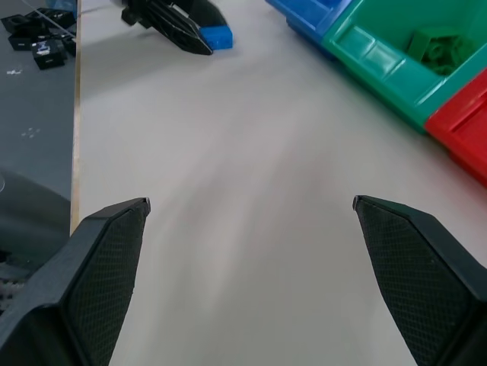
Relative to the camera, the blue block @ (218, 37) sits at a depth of 0.29 m.
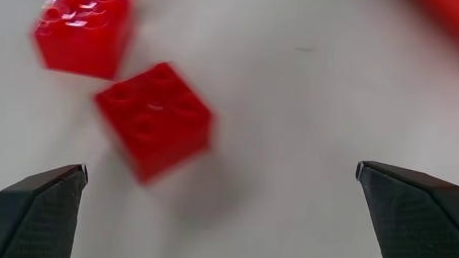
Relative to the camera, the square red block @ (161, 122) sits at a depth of 0.14 m.
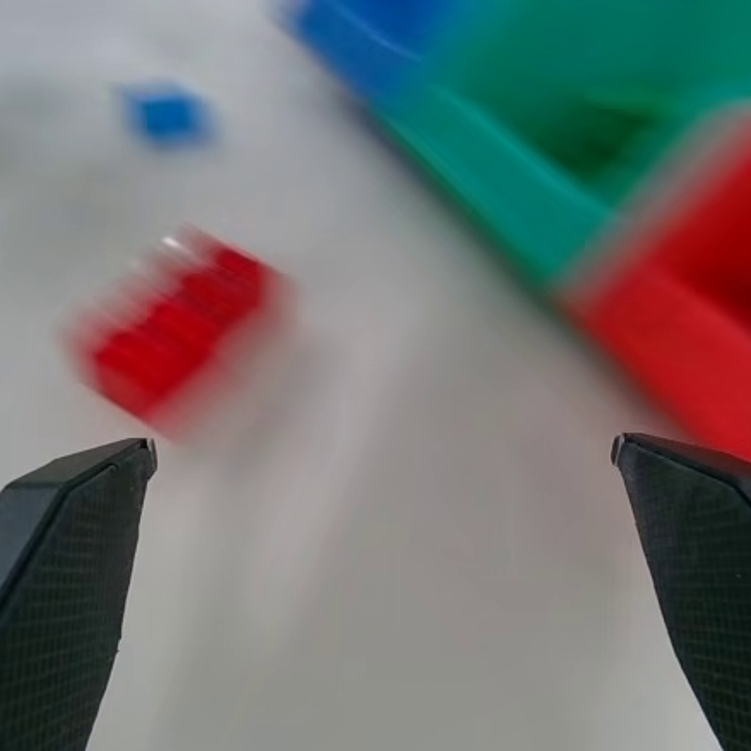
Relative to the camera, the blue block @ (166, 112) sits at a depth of 0.30 m.
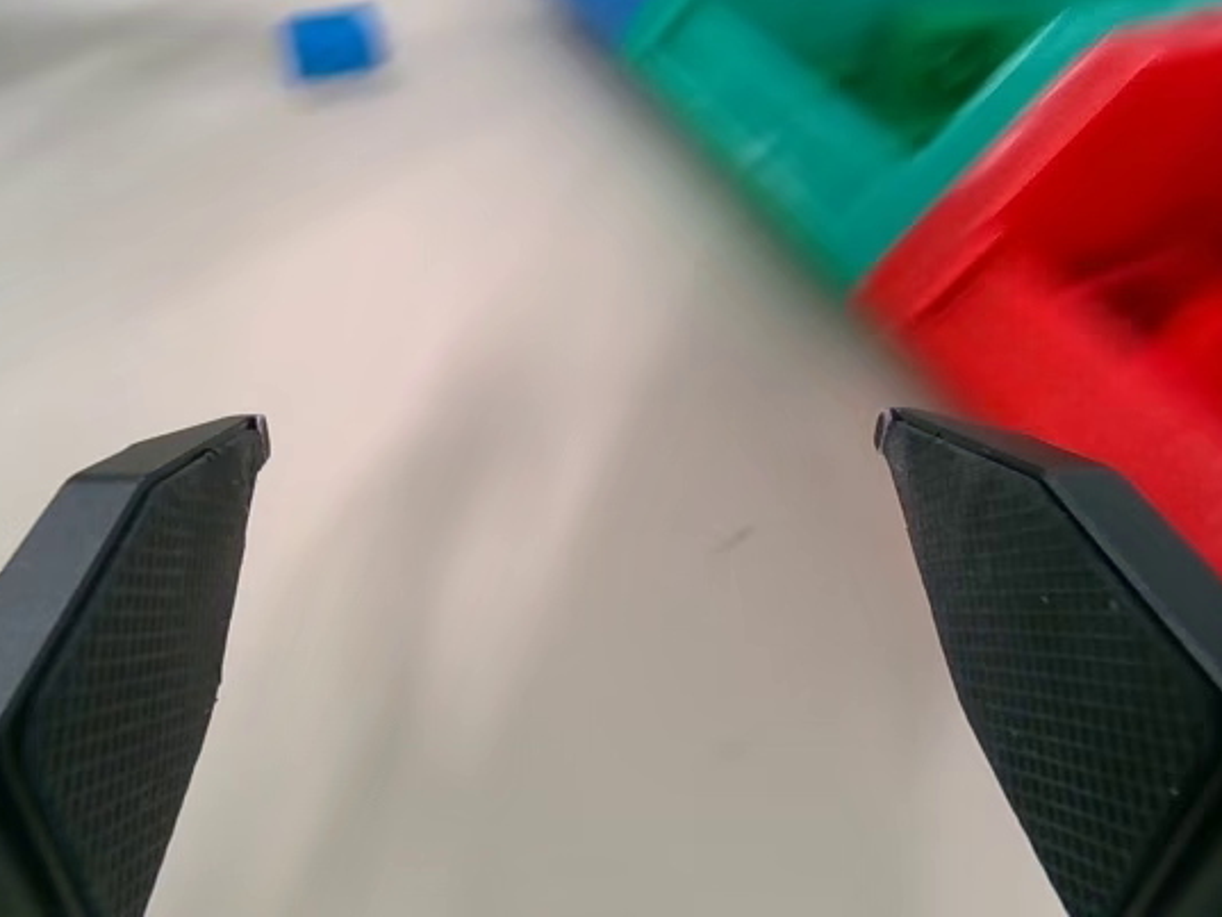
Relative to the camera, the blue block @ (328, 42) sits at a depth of 0.30 m.
